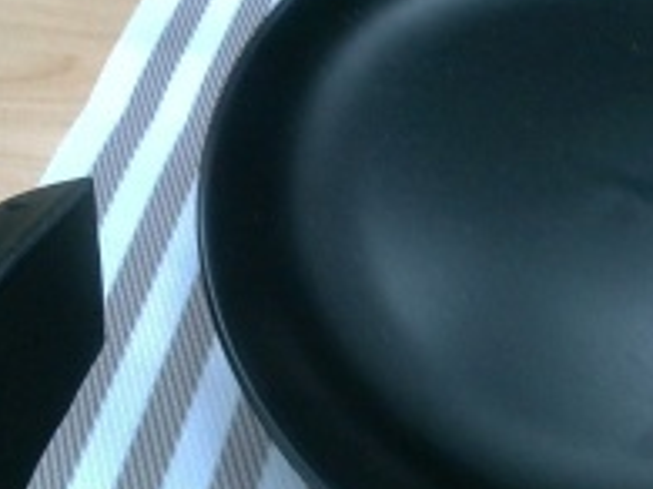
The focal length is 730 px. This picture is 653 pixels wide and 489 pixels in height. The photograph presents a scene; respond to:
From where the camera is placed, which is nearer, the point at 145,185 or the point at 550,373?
the point at 550,373

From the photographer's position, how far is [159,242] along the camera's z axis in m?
0.208

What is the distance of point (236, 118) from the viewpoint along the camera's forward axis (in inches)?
7.65

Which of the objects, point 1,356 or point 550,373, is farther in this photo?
point 550,373

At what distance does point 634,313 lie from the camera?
0.582 ft

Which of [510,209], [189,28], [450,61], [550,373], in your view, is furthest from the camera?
[189,28]

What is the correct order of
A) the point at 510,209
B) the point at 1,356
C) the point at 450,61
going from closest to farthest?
the point at 1,356 → the point at 510,209 → the point at 450,61

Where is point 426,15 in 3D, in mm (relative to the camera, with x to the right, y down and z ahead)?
(31, -71, 221)

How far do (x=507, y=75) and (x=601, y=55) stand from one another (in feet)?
0.092

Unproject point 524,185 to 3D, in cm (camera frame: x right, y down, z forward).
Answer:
(5.3, -1.6, 19.7)

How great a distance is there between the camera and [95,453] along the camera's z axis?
18.2 centimetres

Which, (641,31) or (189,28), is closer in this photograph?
(641,31)

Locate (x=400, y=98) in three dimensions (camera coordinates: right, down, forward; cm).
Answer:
(2.2, -4.3, 21.2)

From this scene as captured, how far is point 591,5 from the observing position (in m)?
0.219

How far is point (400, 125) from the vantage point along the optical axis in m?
0.209

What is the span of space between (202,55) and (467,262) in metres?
0.116

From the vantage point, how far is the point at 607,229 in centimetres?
18.8

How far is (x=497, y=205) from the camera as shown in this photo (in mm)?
195

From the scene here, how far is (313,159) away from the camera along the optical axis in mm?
203

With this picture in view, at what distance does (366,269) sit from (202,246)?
0.043m

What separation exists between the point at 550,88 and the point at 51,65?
16.7 centimetres

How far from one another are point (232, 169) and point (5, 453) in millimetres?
121

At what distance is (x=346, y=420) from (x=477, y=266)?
5.4 centimetres
